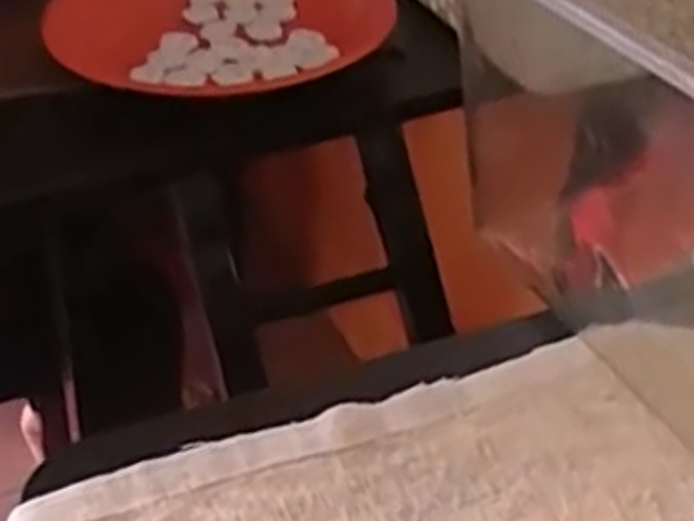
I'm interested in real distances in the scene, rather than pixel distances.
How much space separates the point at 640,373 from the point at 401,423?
9.3 cm

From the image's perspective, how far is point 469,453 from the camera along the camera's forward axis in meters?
0.42

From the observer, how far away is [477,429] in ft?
1.41

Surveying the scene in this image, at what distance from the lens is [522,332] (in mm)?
469

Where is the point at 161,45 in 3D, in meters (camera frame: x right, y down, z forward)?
(-0.104, -0.121, 0.651)

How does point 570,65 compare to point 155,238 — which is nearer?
point 570,65

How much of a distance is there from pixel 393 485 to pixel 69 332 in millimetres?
472

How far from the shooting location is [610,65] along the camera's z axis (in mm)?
634

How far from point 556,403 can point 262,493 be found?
0.11 m

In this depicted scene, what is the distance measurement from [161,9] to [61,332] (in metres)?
0.27

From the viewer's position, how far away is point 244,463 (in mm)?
413

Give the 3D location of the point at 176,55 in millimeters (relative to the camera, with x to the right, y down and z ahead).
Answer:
(-95, -114, 647)

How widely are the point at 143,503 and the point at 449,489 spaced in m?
0.10

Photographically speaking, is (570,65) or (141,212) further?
(141,212)

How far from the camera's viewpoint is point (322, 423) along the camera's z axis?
0.43 m

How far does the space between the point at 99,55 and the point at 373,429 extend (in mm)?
290

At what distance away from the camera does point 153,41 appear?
65.4 centimetres

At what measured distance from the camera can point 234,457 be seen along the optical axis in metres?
0.41

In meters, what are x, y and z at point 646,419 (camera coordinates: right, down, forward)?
(0.105, 0.056, 0.437)

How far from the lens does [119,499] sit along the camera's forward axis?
0.40 m
